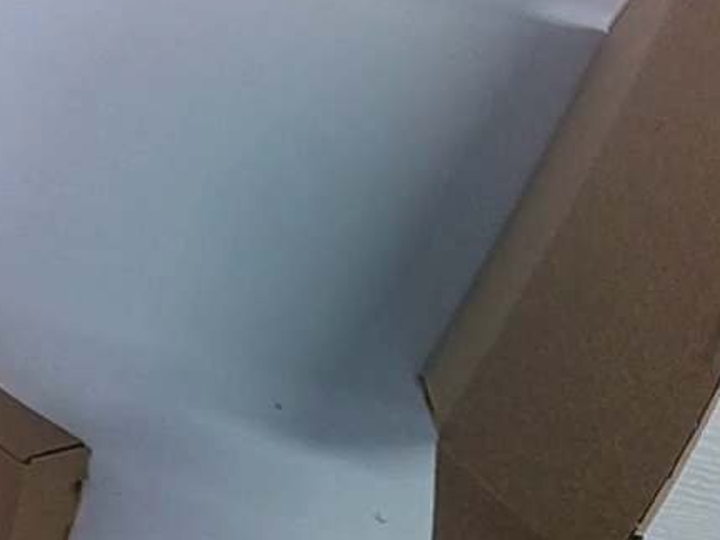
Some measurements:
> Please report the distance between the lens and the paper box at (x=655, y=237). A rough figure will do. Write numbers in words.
ninety-nine millimetres
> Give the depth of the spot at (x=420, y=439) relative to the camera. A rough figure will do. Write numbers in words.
three hundred eleven millimetres
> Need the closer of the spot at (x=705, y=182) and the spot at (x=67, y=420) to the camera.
the spot at (x=705, y=182)
